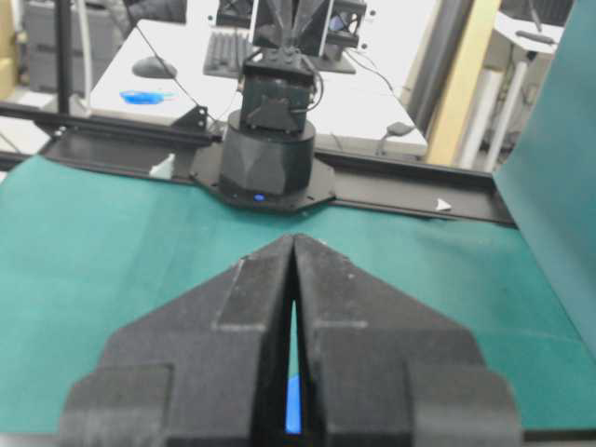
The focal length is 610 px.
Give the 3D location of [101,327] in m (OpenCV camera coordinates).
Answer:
(-0.167, 0.082, 0.524)

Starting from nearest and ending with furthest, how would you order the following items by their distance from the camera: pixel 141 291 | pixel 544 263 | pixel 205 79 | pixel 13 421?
pixel 13 421
pixel 141 291
pixel 544 263
pixel 205 79

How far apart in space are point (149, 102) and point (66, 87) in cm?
15.6

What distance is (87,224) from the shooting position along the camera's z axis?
66.6cm

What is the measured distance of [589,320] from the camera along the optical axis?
0.636 metres

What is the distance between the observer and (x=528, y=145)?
0.795 meters

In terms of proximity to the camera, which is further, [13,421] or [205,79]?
[205,79]

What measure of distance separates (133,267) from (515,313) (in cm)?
40.9

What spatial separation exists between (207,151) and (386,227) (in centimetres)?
27.6

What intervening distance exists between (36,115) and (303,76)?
484mm

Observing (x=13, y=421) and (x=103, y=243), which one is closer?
(x=13, y=421)

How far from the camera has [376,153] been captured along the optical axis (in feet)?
3.740

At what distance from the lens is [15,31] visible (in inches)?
115.25

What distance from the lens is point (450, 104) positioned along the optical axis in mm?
1586

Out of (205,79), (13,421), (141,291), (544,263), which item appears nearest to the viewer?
(13,421)

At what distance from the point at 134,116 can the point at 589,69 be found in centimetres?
72.0

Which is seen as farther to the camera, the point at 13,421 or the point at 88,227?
the point at 88,227

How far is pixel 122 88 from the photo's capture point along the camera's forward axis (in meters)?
1.155

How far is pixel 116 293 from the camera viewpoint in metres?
0.568

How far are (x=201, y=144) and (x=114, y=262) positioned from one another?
14.11 inches

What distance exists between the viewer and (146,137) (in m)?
0.925

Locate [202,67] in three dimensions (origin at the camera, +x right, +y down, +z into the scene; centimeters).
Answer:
(-20.7, -37.3, 136.9)

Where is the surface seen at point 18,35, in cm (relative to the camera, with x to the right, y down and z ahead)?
(-134.5, -95.9, 294.6)
